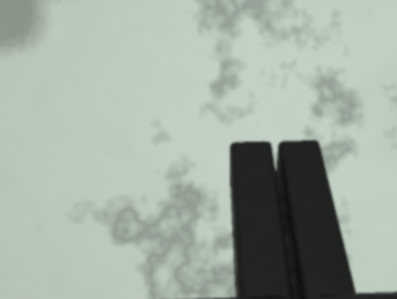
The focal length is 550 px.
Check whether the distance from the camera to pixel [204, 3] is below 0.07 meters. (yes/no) No
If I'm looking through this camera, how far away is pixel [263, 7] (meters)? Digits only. 0.164
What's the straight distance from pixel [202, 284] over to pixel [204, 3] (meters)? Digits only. 0.082
